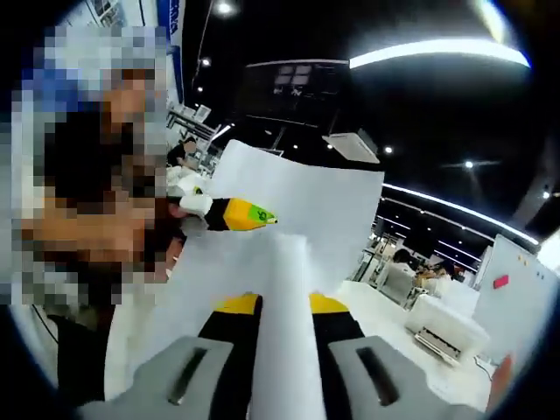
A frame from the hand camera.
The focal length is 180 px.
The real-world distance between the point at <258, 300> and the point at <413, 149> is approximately 140.4 inches.
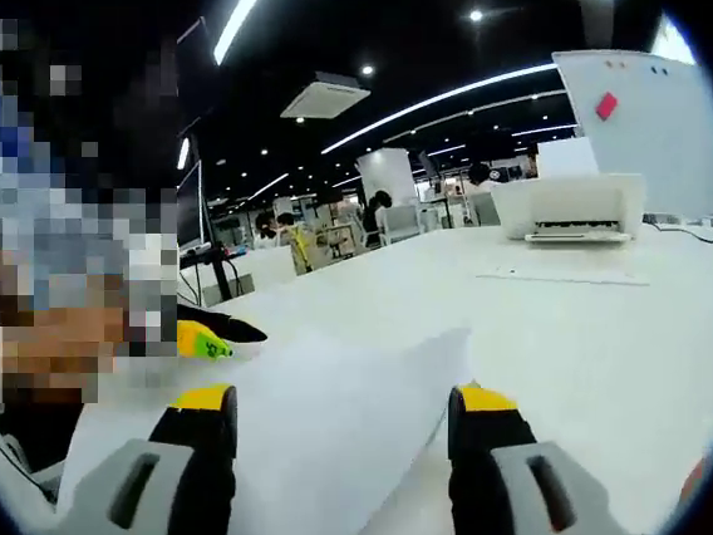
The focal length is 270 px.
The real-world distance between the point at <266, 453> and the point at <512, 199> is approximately 26.5 inches.
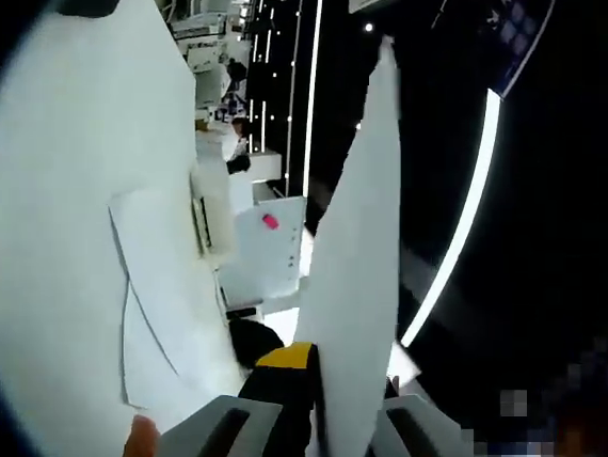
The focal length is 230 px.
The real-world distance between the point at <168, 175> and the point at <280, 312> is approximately 122.9 inches.
